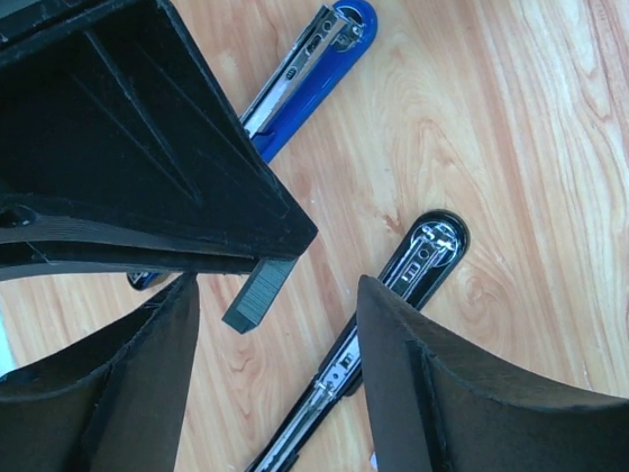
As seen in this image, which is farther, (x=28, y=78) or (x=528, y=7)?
(x=528, y=7)

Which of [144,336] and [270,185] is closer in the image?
[144,336]

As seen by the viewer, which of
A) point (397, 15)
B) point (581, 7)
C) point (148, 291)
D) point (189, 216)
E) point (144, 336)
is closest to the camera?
point (144, 336)

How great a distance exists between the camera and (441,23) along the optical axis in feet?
0.976

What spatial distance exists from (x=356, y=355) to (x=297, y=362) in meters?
0.072

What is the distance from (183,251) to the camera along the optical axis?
0.132 meters

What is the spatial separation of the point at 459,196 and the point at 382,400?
0.723 ft

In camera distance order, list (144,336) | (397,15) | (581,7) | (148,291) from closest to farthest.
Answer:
1. (144,336)
2. (581,7)
3. (397,15)
4. (148,291)

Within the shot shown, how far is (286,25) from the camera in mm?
341

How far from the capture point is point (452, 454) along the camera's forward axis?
2.73 inches

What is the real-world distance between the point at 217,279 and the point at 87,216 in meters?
0.311

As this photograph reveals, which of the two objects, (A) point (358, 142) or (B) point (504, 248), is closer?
(B) point (504, 248)

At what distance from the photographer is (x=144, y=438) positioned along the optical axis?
8.3cm

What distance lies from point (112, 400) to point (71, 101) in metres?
0.071

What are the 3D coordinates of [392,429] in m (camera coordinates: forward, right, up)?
(0.102, 0.016, -0.040)

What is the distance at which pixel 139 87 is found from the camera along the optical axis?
11.5 cm

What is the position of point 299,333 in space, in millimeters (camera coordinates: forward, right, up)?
(376, -12, -75)

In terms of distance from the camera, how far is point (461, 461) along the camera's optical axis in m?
0.066

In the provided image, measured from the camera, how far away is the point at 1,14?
9.3 centimetres

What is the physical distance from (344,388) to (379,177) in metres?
0.145

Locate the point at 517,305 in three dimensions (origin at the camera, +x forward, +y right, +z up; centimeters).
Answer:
(30.5, 12.3, -4.2)

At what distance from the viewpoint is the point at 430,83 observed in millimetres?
306

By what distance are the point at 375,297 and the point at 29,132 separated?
88 mm
